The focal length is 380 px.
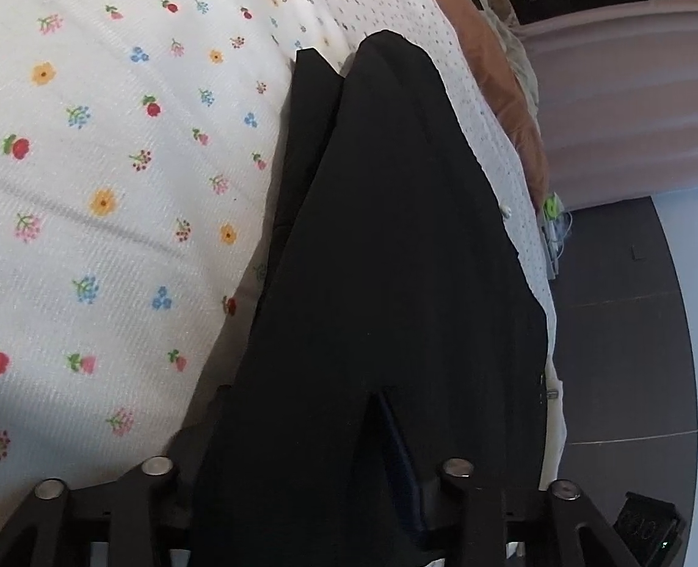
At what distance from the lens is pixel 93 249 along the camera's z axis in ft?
0.267

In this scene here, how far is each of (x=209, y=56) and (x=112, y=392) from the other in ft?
0.415

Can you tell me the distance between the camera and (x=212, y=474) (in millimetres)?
79

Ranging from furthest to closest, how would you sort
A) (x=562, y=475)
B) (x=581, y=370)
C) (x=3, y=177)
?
(x=581, y=370), (x=562, y=475), (x=3, y=177)

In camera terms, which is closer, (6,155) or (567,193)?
(6,155)

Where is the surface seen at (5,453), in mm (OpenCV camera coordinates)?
(-78, 39, 53)

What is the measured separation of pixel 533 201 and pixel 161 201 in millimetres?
1067

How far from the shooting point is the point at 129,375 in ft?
0.282

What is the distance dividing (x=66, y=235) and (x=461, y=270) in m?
0.220

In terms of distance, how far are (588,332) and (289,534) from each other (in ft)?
6.651

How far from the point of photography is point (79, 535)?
0.053 metres

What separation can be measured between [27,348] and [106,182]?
5.0 centimetres

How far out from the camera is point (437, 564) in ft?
0.747

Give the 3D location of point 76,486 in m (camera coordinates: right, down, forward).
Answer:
(-0.067, 0.051, 0.066)

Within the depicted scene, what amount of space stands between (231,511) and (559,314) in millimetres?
2091

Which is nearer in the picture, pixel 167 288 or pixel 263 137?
pixel 167 288

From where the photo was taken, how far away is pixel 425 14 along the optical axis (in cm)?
51.5

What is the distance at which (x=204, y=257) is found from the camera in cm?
11.3

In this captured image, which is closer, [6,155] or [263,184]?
[6,155]

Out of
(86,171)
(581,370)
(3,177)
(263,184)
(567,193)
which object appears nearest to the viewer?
(3,177)

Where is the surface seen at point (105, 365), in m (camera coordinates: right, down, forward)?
(-0.062, 0.021, 0.080)

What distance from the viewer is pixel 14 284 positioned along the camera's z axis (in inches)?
2.42

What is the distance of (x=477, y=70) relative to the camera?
68.4cm
